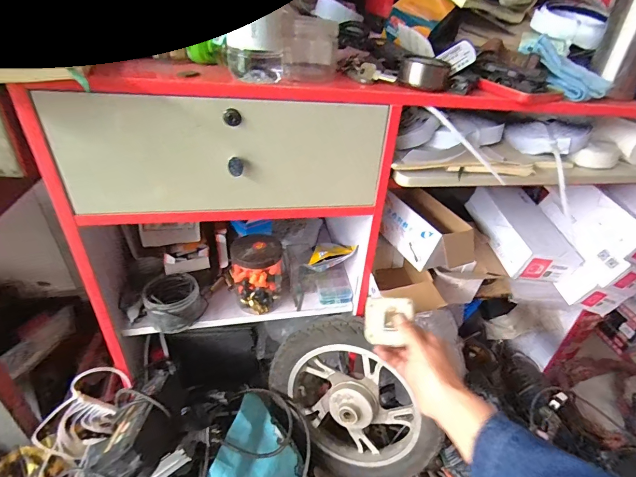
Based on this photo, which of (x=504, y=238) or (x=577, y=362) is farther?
(x=577, y=362)

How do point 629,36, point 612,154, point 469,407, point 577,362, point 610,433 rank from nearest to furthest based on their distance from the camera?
1. point 469,407
2. point 629,36
3. point 612,154
4. point 610,433
5. point 577,362

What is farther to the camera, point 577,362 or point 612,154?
point 577,362

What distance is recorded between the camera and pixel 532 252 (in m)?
0.634

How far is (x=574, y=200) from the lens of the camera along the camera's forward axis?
2.297 ft

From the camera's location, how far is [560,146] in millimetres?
568

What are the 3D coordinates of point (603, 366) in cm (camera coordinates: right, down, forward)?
(89.9, 40.4, 107.0)

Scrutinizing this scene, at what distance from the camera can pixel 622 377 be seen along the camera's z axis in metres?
1.065

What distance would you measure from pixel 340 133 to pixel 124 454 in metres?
0.625

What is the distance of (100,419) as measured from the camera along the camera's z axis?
2.283 ft

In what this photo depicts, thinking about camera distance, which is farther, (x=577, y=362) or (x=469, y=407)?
(x=577, y=362)

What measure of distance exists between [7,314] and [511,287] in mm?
1193

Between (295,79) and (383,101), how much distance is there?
0.117m

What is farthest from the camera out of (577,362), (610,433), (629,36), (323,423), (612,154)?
(577,362)

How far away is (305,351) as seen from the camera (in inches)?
27.62

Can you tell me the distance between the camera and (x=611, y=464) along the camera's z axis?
802 millimetres

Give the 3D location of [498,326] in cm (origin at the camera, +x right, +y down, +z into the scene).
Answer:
(52.6, 25.7, 101.6)

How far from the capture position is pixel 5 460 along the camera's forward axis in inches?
25.55

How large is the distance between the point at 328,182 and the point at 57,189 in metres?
0.445

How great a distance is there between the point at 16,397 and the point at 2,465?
0.363ft

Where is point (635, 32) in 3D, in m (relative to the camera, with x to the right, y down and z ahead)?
(0.484, -0.313, 0.514)

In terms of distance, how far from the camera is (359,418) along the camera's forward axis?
2.214 feet

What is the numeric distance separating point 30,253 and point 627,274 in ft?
4.717
